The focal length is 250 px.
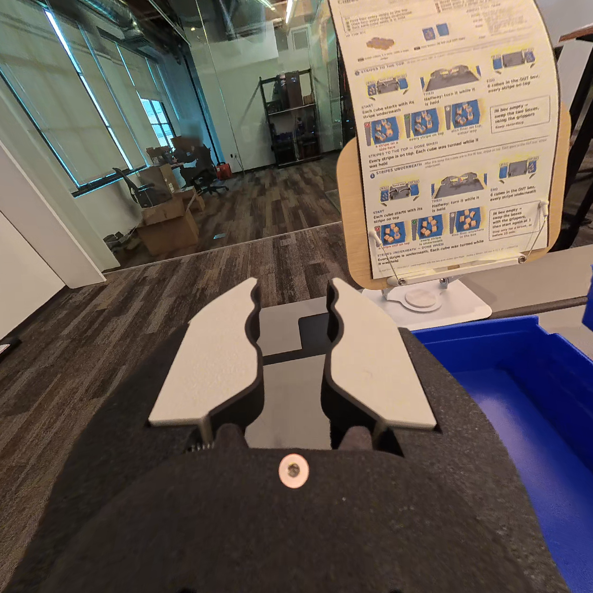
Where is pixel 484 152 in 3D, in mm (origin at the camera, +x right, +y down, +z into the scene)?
(275, -210, 363)

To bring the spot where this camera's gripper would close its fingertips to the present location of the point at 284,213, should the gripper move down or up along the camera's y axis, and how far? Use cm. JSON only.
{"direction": "up", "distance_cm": 115.7}

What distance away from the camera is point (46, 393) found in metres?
1.537

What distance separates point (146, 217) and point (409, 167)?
11.482ft

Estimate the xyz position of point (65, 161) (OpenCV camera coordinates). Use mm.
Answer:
(-2915, -1708, 3137)

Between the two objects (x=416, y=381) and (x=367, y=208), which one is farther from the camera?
(x=367, y=208)

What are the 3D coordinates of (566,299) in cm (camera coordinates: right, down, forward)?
(53.3, 0.6, 49.2)

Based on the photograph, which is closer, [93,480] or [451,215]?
[93,480]

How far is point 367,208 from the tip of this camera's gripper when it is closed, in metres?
0.294

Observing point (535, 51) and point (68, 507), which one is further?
point (535, 51)

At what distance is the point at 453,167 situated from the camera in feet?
1.206

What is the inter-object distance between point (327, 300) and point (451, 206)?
0.367 m

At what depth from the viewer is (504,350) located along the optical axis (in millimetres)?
379

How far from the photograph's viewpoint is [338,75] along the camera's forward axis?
448.7 cm

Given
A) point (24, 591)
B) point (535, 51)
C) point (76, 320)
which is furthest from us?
point (76, 320)

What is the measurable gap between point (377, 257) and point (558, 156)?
29.7 cm

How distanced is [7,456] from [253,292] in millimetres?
1991

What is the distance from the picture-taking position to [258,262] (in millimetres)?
2450

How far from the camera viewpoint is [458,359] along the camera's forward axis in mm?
392

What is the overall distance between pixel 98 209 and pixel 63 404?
9.678 ft

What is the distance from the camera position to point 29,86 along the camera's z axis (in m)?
2.862

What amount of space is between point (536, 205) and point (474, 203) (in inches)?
3.97

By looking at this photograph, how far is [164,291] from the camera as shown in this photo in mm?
2320

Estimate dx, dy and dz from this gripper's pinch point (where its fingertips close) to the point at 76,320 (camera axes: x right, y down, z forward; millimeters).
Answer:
(-1945, 219, 2052)

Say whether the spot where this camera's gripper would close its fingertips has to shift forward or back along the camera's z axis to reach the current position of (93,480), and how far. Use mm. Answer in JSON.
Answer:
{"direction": "back", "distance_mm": 94}

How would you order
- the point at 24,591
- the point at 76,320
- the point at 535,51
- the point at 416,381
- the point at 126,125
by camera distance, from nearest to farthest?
the point at 24,591, the point at 416,381, the point at 535,51, the point at 76,320, the point at 126,125

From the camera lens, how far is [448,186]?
1.226 ft
